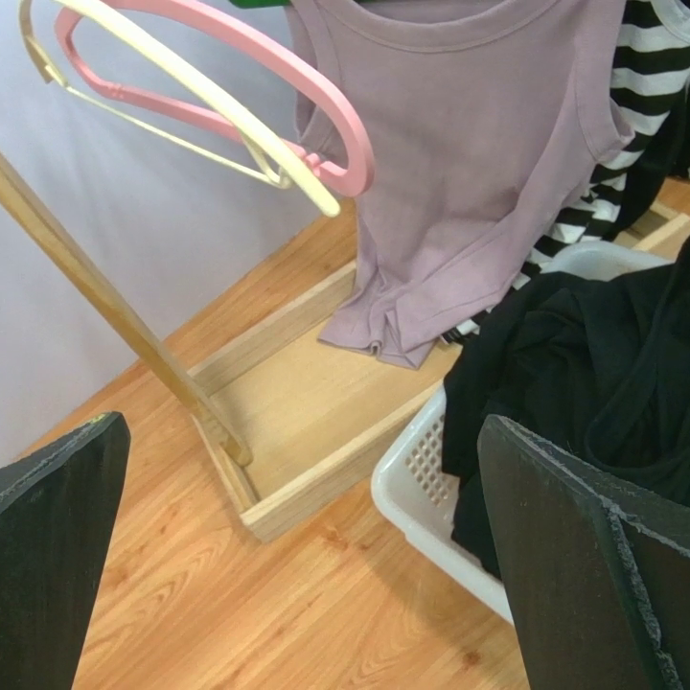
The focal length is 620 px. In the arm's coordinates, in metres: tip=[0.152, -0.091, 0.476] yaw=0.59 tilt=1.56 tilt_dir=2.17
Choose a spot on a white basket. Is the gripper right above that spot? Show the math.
White basket: pixel (415, 494)
Spot straight below the gripper: below the image
Offset right in the image ≈ -0.047 m
Offset up in the image ≈ 0.178 m
Image right, in the arm's axes = (cos(yaw), sin(yaw)) = (cos(0.59), sin(0.59)) = (0.831, 0.556)
Image up, in the arm's axes = (-sin(yaw), cos(yaw)) = (-0.556, 0.831)
Move = offset right * image right + offset up * image up = -0.047 * (0.831, 0.556) + 0.178 * (-0.556, 0.831) = (-0.138, 0.122) m
Goal = tip + move = (0.152, -0.091) + (-0.138, 0.122) = (0.014, 0.031) m
Length of the move = sqrt((-0.138)^2 + 0.122^2) = 0.184 m
Lined up (within 0.02 m)? 0.184 >= 0.02, so no
